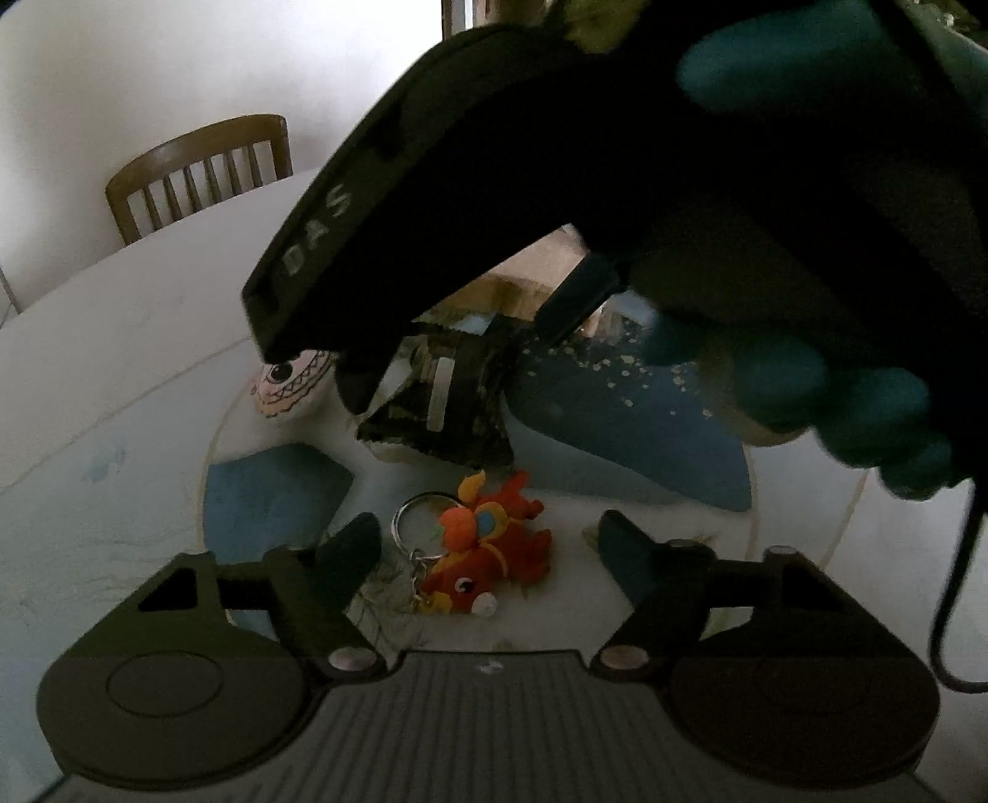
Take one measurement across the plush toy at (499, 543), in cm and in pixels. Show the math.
True size ≈ 3.6 cm
Edges: (442, 539), (549, 548)
Size in the image = √((549 - 442)² + (548 - 539)²) = 107 px
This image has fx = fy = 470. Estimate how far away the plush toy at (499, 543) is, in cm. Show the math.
Depth = focal length · true size / size in the image = 470 · 3.6 / 107 = 15.8 cm
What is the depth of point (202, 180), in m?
0.82
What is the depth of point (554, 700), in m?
0.05
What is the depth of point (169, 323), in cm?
25.6
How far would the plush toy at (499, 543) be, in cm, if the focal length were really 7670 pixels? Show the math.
Depth = focal length · true size / size in the image = 7670 · 3.6 / 107 = 258.1 cm
